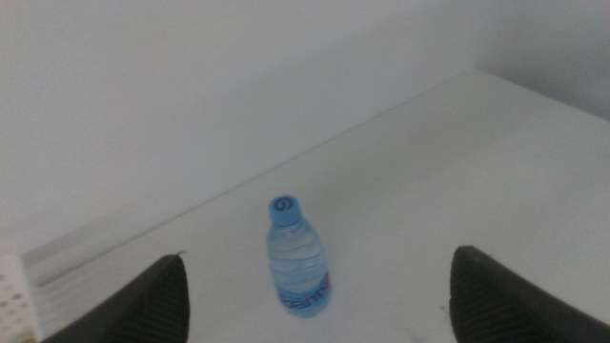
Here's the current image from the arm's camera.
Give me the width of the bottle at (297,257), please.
~6.0 cm
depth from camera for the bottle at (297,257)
~42.9 cm
